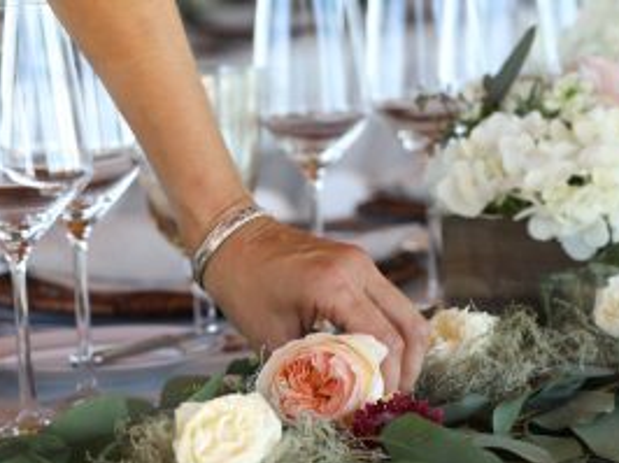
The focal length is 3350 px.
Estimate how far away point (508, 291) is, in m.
2.172
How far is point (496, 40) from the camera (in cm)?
251.9
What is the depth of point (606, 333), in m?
2.000
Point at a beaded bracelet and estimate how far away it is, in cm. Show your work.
Location: (222, 238)
Opposite edges: (191, 273), (254, 205)
Apparent size = sqrt((254 - 191)**2 + (273 - 205)**2) = 93 px
Physical size ~ 5.6 cm
Distance = focal length * physical size / apparent size = 3350 * 5.6 / 93 = 201.7 cm
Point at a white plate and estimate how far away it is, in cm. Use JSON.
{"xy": [61, 352], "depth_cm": 232.0}
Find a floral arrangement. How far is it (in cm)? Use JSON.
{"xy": [559, 159], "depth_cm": 215.5}
